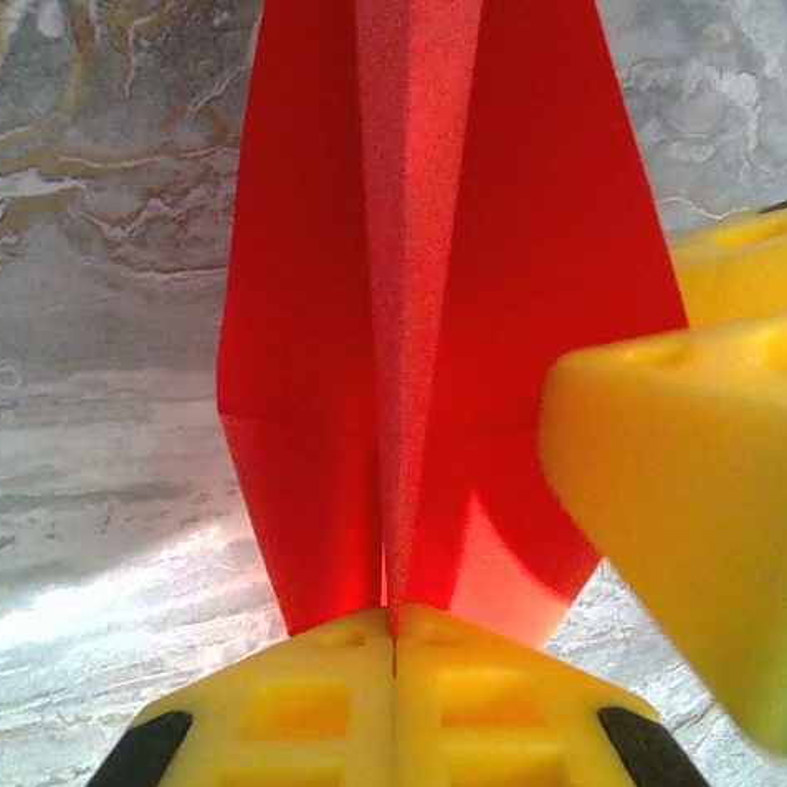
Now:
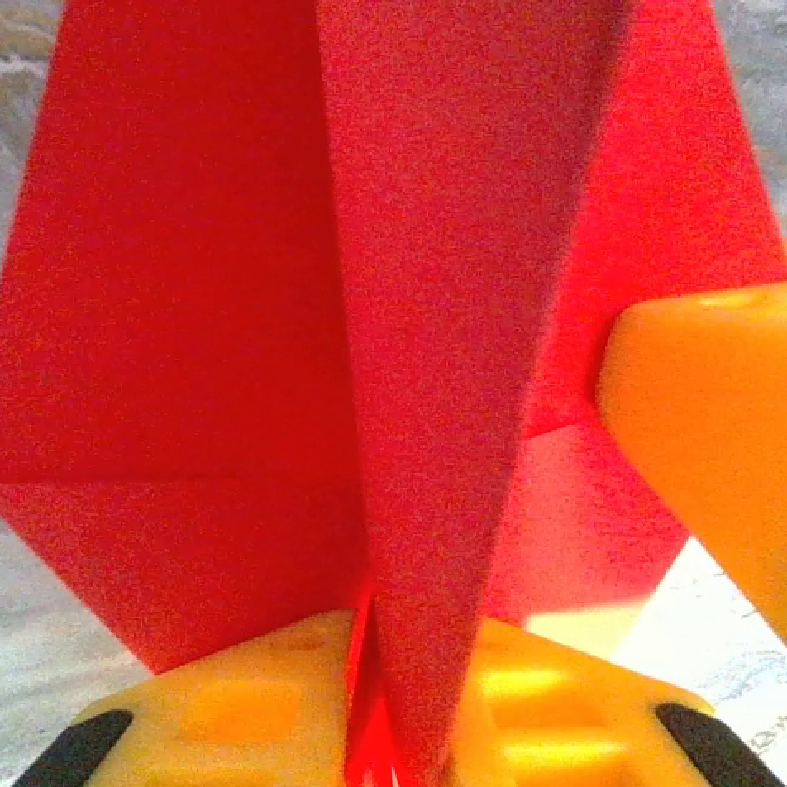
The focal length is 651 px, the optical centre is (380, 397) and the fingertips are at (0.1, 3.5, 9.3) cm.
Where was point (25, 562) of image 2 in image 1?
[88, 531]
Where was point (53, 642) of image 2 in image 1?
[110, 596]
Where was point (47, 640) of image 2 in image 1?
[106, 594]
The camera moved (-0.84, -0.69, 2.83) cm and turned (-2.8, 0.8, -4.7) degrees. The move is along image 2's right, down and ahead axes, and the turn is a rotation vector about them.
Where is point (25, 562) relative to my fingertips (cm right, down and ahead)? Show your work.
Same point in image 1: (88, 531)
Lens distortion: small
With the camera's turn undone = (88, 531) rotated by (2.8, -0.8, 4.7) degrees = (71, 474)
Shift in y = 474 - 562 = -88 px
Pixels from centre = 474 - 397 = 77 px
Depth = (focal length · move down - pixels from centre · move ahead) / shift = (651 · (-0.69) - 77 · 2.83) / (-88) = (-449.19 - 217.91) / (-88) = -667.1 / (-88) = 7.6 cm
Right of the camera = (x - centre x) · depth / focal length = (25 - 380) · 7.6 / 651 = -4.1 cm
Down from the camera = (y - centre y) · depth / focal length = (562 - 397) · 7.6 / 651 = 1.9 cm
From the fingertips = (right, down, depth) - fingertips = (-4.1, 1.9, 7.6) - (0.1, 3.5, 9.3) = (-4.2, -1.6, -1.7) cm
Between the fingers? no
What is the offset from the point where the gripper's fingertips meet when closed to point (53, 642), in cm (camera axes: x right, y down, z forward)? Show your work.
Same point in image 1: (110, 596)
Lens distortion: small
With the camera's turn undone = (110, 596) rotated by (2.8, -0.8, 4.7) degrees = (89, 540)
Shift in y = 540 - 642 = -102 px
Pixels from centre = 540 - 397 = 143 px
Depth = (focal length · move down - pixels from centre · move ahead) / shift = (651 · (-0.69) - 143 · 2.83) / (-102) = (-449.19 - 404.69) / (-102) = -853.88 / (-102) = 8.4 cm
Right of the camera = (x - centre x) · depth / focal length = (53 - 380) · 8.4 / 651 = -4.2 cm
Down from the camera = (y - centre y) · depth / focal length = (642 - 397) · 8.4 / 651 = 3.2 cm
From the fingertips = (right, down, depth) - fingertips = (-4.2, 3.2, 8.4) - (0.1, 3.5, 9.3) = (-4.3, -0.3, -0.9) cm
Between the fingers? maybe
